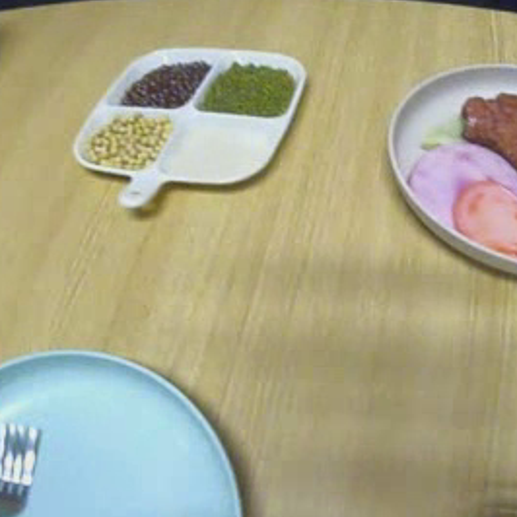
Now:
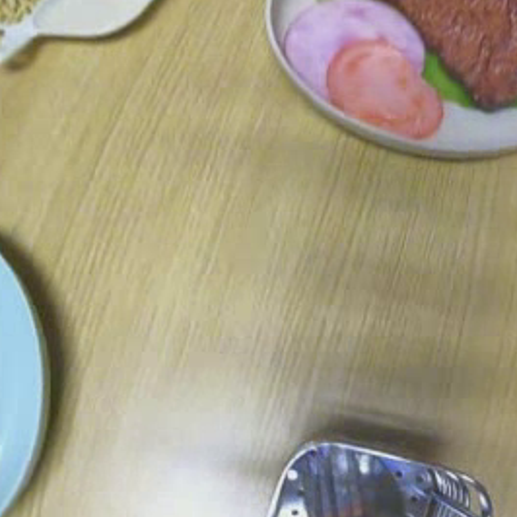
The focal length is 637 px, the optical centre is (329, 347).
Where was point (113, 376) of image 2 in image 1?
[298, 506]
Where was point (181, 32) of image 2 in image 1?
[304, 179]
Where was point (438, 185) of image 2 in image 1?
out of view
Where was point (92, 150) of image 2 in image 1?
[241, 293]
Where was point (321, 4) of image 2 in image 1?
[431, 151]
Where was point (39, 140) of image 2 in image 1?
[184, 284]
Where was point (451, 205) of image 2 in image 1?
out of view
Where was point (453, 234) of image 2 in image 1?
out of view
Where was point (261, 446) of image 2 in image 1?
out of view
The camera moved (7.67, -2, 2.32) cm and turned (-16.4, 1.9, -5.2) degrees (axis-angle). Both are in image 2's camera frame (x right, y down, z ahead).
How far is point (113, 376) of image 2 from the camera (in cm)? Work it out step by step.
In image 1: (298, 506)
Lens distortion: too large to triangulate
Depth by eye ≈ 30.7 cm
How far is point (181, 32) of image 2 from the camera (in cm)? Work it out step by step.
In image 1: (304, 179)
Lens distortion: too large to triangulate
Depth by eye ≈ 33.9 cm
